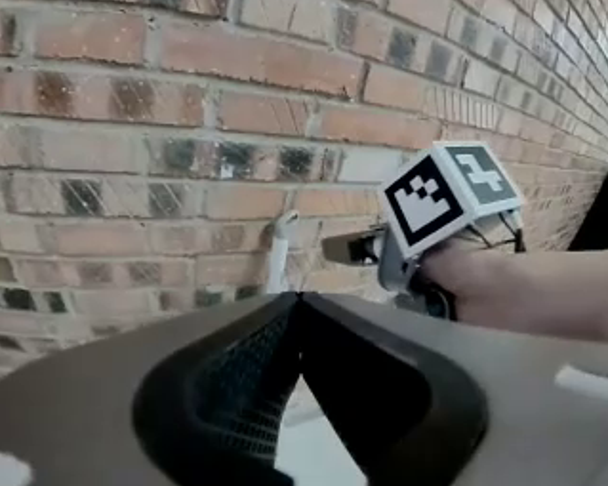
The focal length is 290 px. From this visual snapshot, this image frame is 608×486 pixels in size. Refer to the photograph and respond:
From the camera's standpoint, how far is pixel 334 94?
1.042 feet

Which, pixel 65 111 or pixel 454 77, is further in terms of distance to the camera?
pixel 454 77

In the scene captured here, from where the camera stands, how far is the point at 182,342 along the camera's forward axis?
7.7 centimetres

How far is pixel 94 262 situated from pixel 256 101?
29.9cm

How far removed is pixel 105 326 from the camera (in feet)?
1.375

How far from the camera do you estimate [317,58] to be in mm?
280

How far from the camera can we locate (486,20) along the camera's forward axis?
1.073ft

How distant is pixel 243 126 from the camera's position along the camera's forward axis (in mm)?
304

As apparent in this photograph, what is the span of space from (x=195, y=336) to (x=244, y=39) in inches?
11.10

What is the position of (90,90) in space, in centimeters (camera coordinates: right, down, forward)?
(-21.2, -13.7, 21.3)

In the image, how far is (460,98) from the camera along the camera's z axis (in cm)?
40.7

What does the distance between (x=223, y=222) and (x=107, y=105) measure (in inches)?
7.98

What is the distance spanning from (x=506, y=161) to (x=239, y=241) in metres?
0.633

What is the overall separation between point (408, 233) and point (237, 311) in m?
0.156

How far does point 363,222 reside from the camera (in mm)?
492

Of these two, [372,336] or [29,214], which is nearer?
[372,336]

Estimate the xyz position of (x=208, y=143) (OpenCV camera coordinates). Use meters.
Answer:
(-0.109, -0.109, 0.301)

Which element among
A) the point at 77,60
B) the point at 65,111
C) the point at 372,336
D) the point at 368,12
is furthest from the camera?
the point at 368,12

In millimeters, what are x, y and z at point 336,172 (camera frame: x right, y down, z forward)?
(47, -99, 399)

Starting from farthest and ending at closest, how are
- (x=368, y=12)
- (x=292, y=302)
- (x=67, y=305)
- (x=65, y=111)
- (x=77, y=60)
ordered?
(x=67, y=305)
(x=368, y=12)
(x=65, y=111)
(x=77, y=60)
(x=292, y=302)

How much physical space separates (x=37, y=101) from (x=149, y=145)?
128 mm

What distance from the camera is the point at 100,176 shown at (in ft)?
0.899

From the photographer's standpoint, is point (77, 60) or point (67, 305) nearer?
point (77, 60)
